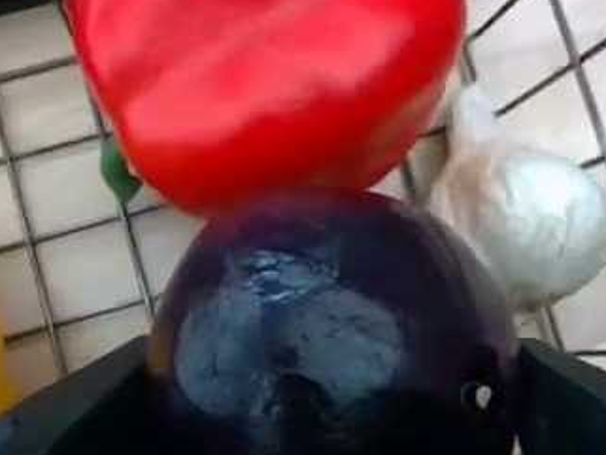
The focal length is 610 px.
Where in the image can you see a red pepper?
(265,46)

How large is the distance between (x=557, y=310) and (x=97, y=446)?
0.521 ft

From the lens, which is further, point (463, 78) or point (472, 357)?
point (463, 78)

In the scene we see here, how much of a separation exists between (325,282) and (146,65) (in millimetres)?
70

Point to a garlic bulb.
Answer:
(529, 216)

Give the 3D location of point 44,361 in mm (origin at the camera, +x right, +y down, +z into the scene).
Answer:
(-76, 39, 174)

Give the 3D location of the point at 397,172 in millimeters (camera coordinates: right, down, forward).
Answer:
(29, -17, 194)

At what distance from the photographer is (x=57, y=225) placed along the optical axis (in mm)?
181

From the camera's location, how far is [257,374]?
0.080 meters

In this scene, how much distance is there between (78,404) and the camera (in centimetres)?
7.4

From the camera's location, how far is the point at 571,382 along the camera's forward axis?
0.285 ft

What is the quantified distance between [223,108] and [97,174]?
0.251 ft

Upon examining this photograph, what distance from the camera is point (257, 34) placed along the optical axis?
128 millimetres

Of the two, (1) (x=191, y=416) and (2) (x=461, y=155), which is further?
(2) (x=461, y=155)

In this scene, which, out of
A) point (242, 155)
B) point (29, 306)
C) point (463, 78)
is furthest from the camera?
point (463, 78)

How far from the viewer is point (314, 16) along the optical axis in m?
0.129

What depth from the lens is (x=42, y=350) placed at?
174 mm

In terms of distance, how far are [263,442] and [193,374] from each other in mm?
13

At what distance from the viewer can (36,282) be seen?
0.177 meters
